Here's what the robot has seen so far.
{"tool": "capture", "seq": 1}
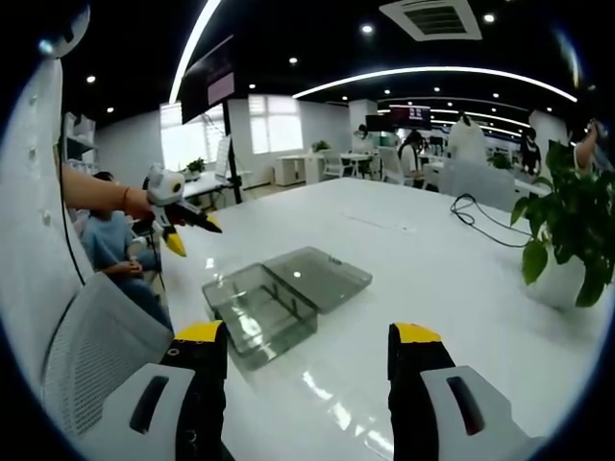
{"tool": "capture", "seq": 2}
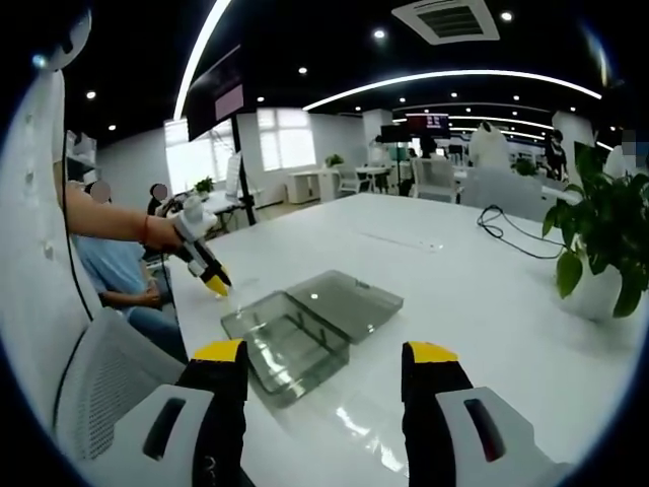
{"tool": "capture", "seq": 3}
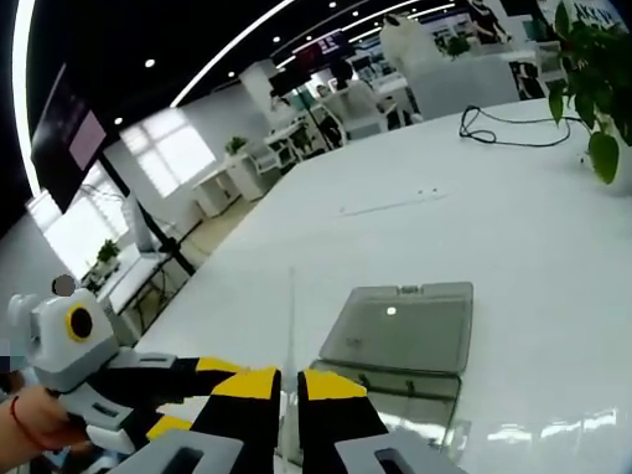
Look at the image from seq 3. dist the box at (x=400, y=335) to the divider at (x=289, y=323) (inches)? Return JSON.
{"estimate_in": 7.7}
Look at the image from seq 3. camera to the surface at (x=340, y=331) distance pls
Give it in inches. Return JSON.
{"estimate_in": 11.9}
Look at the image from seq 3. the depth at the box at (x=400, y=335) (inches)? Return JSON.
{"estimate_in": 10.4}
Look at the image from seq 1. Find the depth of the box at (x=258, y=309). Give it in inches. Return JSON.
{"estimate_in": 12.0}
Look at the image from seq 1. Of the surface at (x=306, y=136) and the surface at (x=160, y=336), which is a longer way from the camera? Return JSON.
{"estimate": "surface at (x=306, y=136)"}
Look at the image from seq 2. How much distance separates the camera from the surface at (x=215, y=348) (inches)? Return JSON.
{"estimate_in": 5.0}
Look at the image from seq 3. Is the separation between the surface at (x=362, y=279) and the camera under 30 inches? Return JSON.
{"estimate": true}
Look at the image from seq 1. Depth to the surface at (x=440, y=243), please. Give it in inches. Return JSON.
{"estimate_in": 17.5}
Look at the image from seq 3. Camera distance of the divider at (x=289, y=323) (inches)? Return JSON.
{"estimate_in": 15.8}
